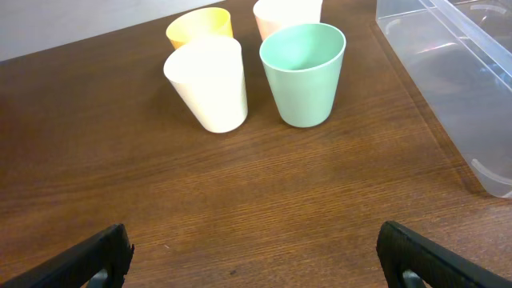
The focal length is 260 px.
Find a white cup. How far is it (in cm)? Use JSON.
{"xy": [203, 67], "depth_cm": 28.1}
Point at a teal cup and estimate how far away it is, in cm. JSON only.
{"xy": [302, 50], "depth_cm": 27.1}
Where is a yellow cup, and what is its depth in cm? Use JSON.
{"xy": [206, 21], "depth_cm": 32.7}
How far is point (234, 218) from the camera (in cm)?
23.3
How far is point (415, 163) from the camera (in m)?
0.232
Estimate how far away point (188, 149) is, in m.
0.296
